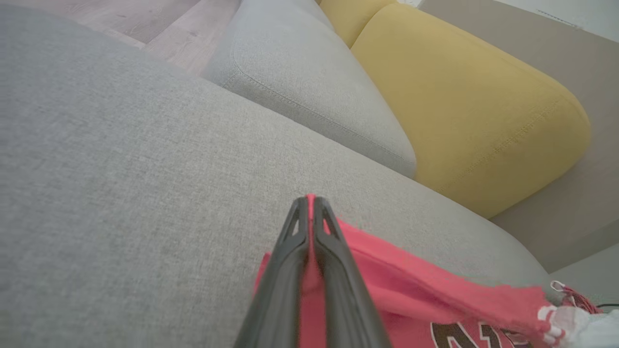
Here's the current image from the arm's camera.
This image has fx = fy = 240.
### How far does the camera sit from pixel (414, 228)? Give it in centimetres. Round it. Number only.
27

### Estimate the distance from the camera to pixel (277, 189). Give it in centimetres. Round it. Number only.
20

### Is pixel (293, 70) less than 30 cm away from where the picture was taken? Answer yes or no.
No.

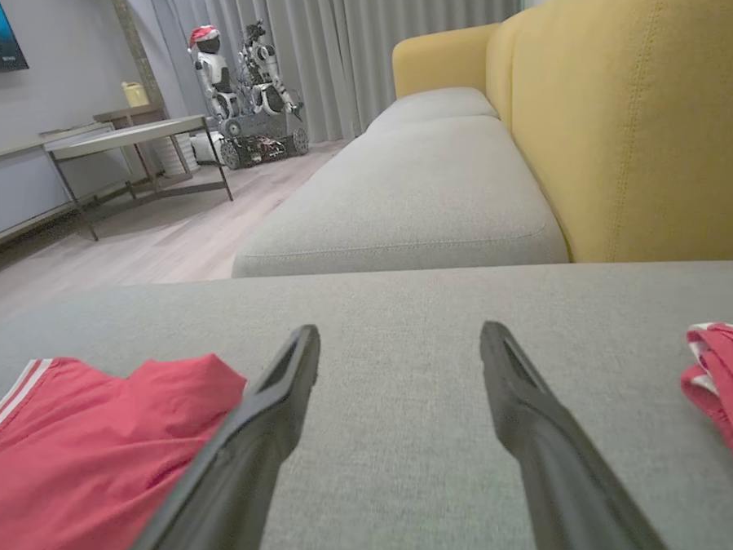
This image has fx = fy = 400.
### How far does the camera sit from pixel (3, 286)? Give it in centimetres. Round it. Number only.
177

### Estimate the distance from the camera to pixel (7, 17). Give it in centimetres. Round it. Number only.
236

### Is pixel (485, 52) less than 390 cm away from where the picture was taken? Answer yes or no.
Yes.

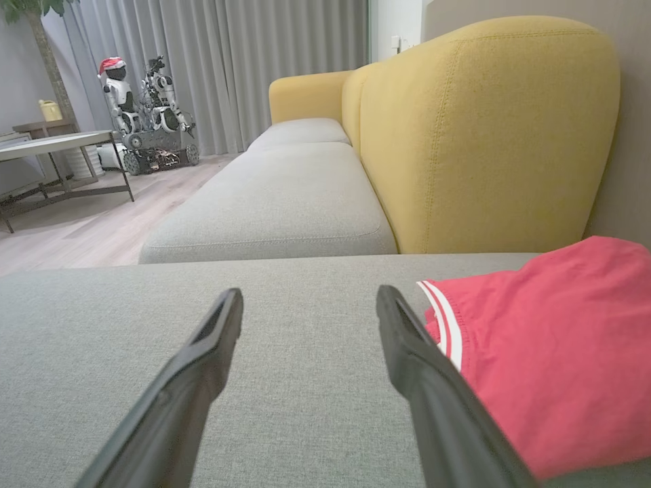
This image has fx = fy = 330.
### How far does the camera sit from pixel (7, 116)? Give it in centimetres. Round it. Number only.
241

### Estimate the distance from the camera to pixel (121, 212). Give it in centimetres. Round it. Number only.
204

### Is pixel (230, 54) less than 210 cm away from where the picture was taken? Answer yes or no.
No.

